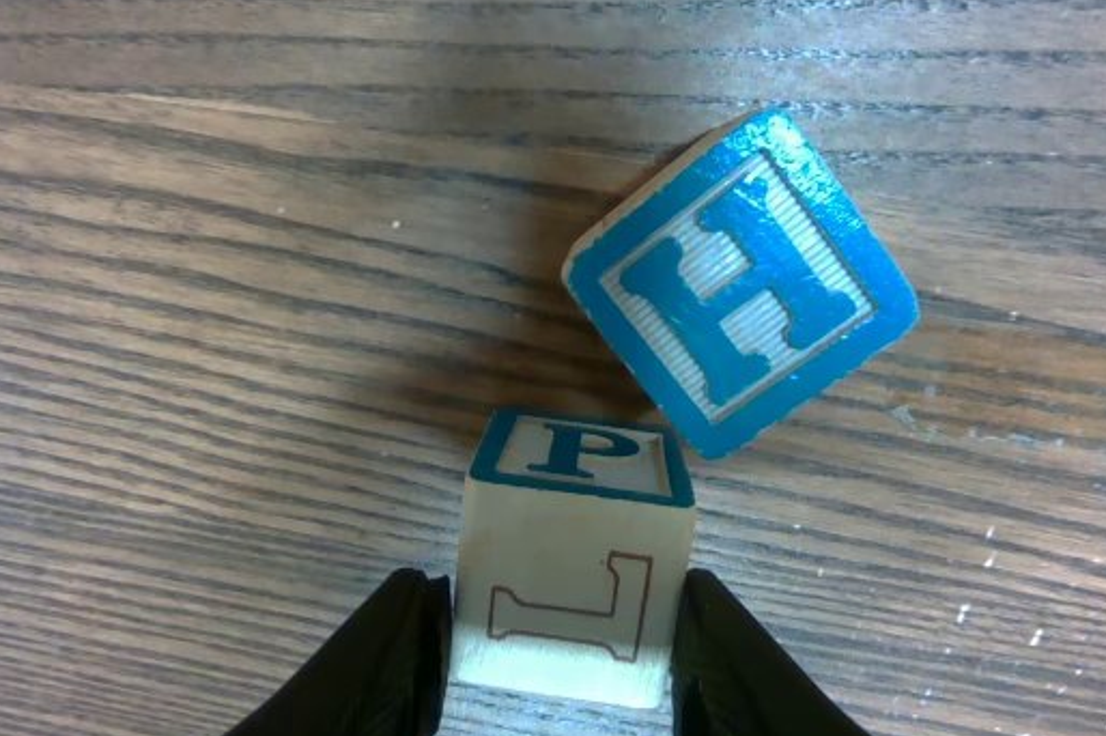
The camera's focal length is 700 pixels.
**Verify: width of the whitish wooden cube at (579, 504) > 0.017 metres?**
yes

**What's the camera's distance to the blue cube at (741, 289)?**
The blue cube at (741, 289) sits about 0.078 metres away.

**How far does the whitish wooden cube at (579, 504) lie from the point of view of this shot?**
It's about 0.087 metres away.

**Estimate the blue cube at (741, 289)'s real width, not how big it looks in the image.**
I'd estimate 0.030 metres.

